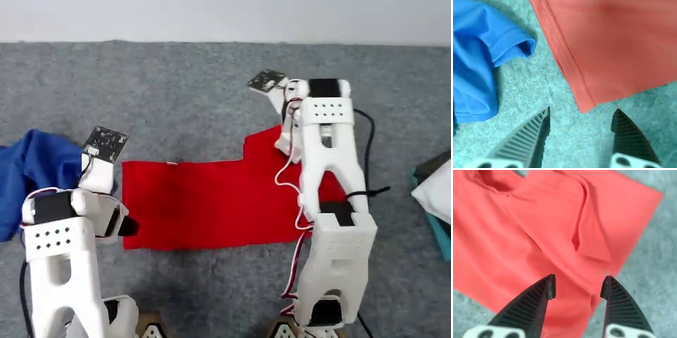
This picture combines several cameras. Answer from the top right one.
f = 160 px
camera range to the spot at pixel (496, 123) (inches) ... 8.7
estimated depth of the blue shirt near (473, 59) (inches) ... 7.1
est. distance the blue shirt near (473, 59) to the red shirt near (610, 45) (inches) ... 6.3
